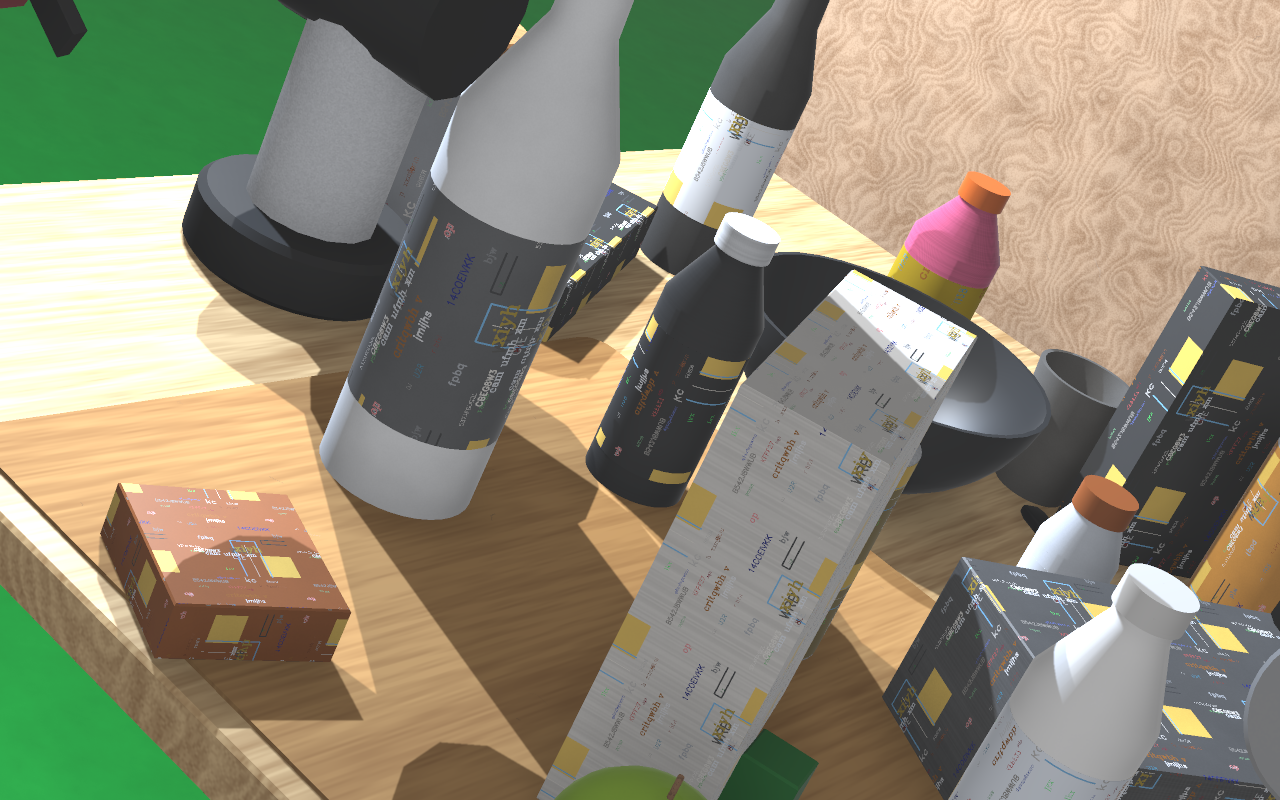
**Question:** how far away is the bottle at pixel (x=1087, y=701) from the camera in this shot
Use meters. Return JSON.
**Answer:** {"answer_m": 0.804}

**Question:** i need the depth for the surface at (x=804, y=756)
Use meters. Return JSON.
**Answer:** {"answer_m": 0.894}

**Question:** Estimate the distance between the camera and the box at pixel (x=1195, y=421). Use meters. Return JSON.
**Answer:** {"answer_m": 1.223}

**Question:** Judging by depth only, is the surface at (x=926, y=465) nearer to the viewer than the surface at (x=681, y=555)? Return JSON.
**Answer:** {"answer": false}

